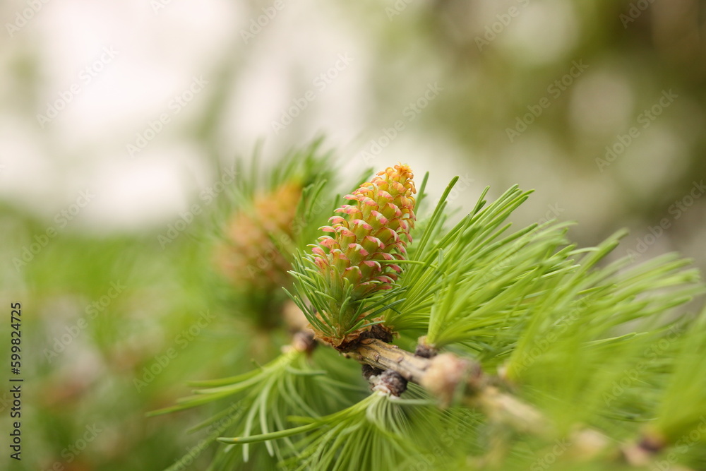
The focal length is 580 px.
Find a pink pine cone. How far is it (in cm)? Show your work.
Pixel: (370, 233)
Edges: (340, 287), (407, 165)
Span in pixels = √((407 - 340)² + (287 - 165)²) = 139 px
True span ≈ 2.5 cm
Distance = focal length × true span / span in pixels = 580 × 2.5 / 139 = 10.4 cm
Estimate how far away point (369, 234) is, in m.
0.10
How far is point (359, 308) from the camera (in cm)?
10.5
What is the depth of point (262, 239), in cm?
13.8
